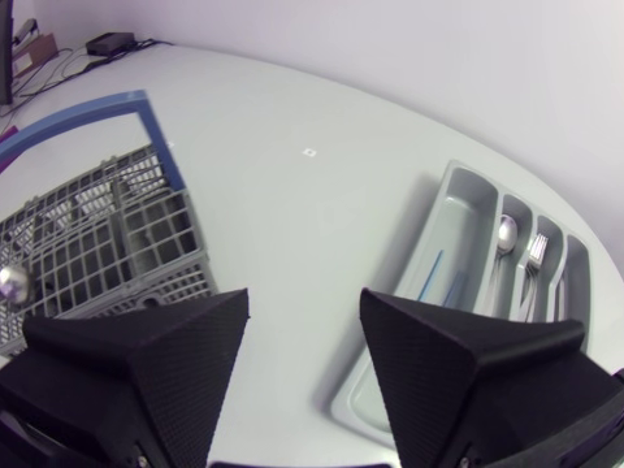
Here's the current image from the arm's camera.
The extra depth of the spoon at [505, 234] over the surface at [373, 416] is twelve centimetres.
The distance between the lens and the surface at [250, 167] is forty-two centimetres.
The z-distance from the camera to the drawer organizer at [463, 221] is thirty-nine centimetres.
The estimated depth of the fork at [537, 251] from the camera is thirty-five centimetres.
Comparing the surface at [245, 450] with the surface at [360, 181], the object at greater depth is the surface at [360, 181].
The distance between the camera and the surface at [272, 74] comes out to sixty-one centimetres.
Looking through the camera, the surface at [144, 256] is about eighteen centimetres away.
